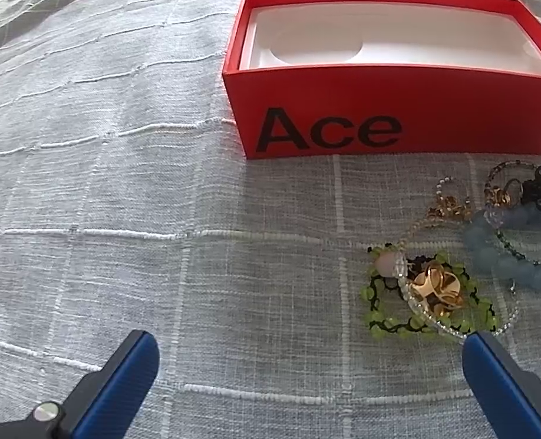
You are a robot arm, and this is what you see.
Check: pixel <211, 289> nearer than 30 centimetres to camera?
Yes

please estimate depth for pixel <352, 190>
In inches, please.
About 6.8 inches

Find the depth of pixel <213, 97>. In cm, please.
About 21.6 centimetres

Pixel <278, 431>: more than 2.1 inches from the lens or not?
Yes

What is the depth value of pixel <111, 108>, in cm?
About 23.2 centimetres

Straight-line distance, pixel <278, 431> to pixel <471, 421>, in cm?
About 7.7 centimetres

